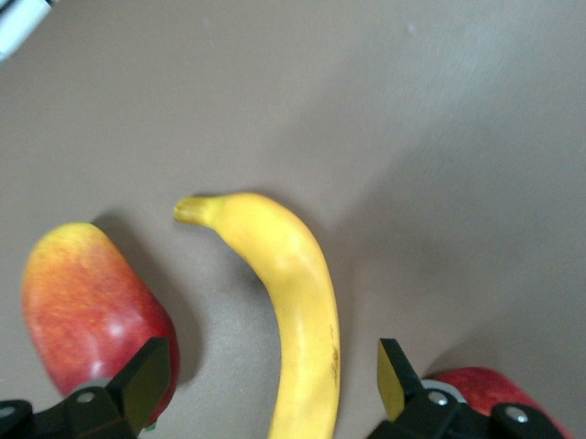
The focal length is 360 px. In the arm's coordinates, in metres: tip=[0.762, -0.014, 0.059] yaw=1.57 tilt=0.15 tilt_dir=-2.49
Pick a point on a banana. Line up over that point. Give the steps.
Banana: at (293, 293)
Where the gripper would land: (280, 341)
Gap right in the image: about 0.007 m
Gap up in the image: about 0.026 m
Image right, in the arm's axes = (cos(yaw), sin(yaw)) = (cos(1.57), sin(1.57)) = (0.001, 1.000)
Image up, in the arm's axes = (-sin(yaw), cos(yaw)) = (-1.000, 0.001)
Move = gap right * image right + gap up * image up = 0.007 * (0.001, 1.000) + 0.026 * (-1.000, 0.001) = (-0.026, 0.007) m
Goal = tip + move = (0.762, -0.014) + (-0.026, 0.007) = (0.736, -0.007) m
Length of the move = sqrt((-0.026)^2 + 0.007^2) = 0.027 m
Lined up to begin with (within 0.02 m)? 0.027 >= 0.02, so no
